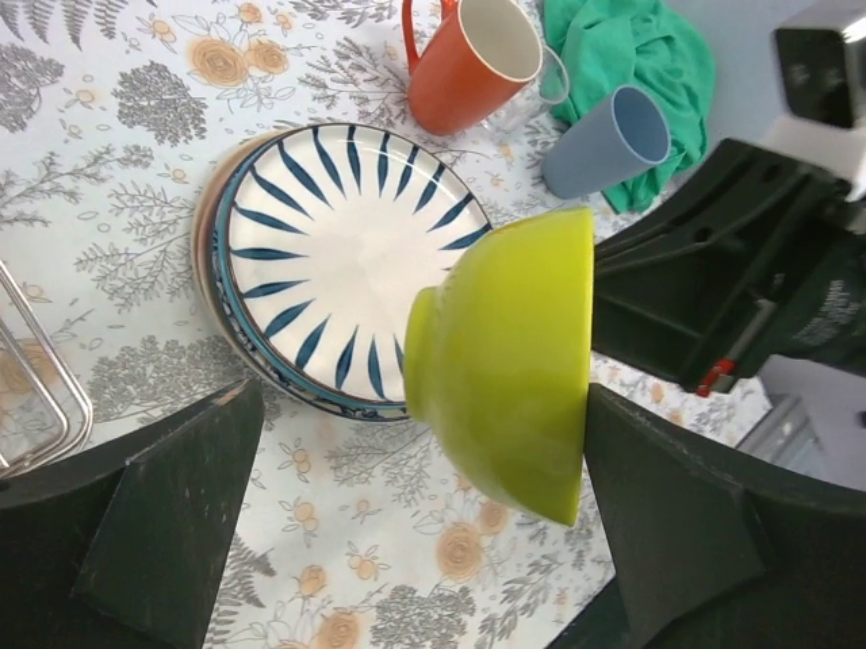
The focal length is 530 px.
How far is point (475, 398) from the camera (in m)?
0.151
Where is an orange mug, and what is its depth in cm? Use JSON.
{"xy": [467, 65], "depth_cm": 39.5}
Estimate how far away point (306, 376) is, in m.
0.308
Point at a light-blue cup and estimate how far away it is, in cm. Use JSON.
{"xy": [609, 141], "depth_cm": 46.0}
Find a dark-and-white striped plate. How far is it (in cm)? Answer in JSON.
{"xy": [332, 250], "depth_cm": 35.2}
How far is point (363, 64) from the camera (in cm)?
46.1
